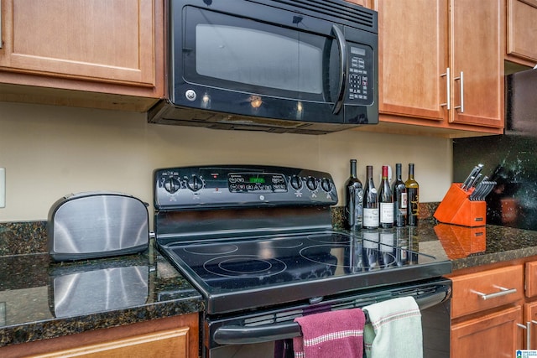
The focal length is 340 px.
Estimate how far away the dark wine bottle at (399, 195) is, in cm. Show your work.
Edges: (399, 163), (400, 227)
Actual size ≈ 30.6 cm
Size in the image = √((400 − 399)² + (227 − 163)²) = 64 px
Distance from the camera = focal length × actual size ÷ size in the image = 340 × 30.6 ÷ 64 = 162.6 cm
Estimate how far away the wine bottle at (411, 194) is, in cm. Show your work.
Edges: (411, 163), (413, 226)
Actual size ≈ 31.1 cm
Size in the image = √((413 − 411)² + (226 − 163)²) = 63 px
Distance from the camera = focal length × actual size ÷ size in the image = 340 × 31.1 ÷ 63 = 167.8 cm
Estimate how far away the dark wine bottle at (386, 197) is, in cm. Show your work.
Edges: (384, 165), (386, 228)
Actual size ≈ 29.2 cm
Size in the image = √((386 − 384)² + (228 − 165)²) = 63 px
Distance from the camera = focal length × actual size ÷ size in the image = 340 × 29.2 ÷ 63 = 157.6 cm
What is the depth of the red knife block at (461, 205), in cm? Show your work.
Edges: (433, 214), (486, 214)
Actual size ≈ 25.5 cm
Size in the image = 486 − 433 = 53 px
Distance from the camera = focal length × actual size ÷ size in the image = 340 × 25.5 ÷ 53 = 163.6 cm
